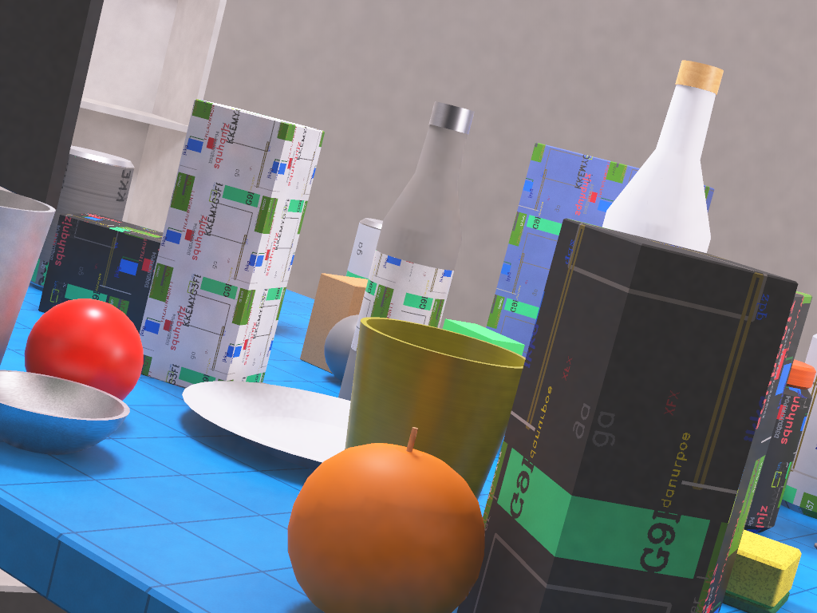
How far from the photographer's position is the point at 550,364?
22.76 inches

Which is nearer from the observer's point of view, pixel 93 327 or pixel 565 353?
pixel 565 353

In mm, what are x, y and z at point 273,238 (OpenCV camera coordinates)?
(-91, -46, 933)

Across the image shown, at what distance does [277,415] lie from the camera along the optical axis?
0.906 meters

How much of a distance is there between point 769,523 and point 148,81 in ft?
6.316

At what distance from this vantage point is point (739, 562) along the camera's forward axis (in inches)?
29.43

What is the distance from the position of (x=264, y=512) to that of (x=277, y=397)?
0.230 metres

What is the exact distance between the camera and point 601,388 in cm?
53.1

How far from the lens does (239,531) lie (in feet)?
2.166

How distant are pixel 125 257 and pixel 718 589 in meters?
0.543

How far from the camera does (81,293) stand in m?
1.062

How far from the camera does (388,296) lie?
3.283 feet

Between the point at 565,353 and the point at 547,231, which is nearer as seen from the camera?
the point at 565,353

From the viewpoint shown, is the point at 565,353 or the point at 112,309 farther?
the point at 112,309

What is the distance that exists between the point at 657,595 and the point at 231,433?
359 millimetres

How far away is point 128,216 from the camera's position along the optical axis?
104.98 inches

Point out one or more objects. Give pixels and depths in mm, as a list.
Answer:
- bowl (55,401): 752 mm
- ball (87,346): 764 mm

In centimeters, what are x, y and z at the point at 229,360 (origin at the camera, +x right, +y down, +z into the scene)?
(-12.0, 3.6, 92.3)
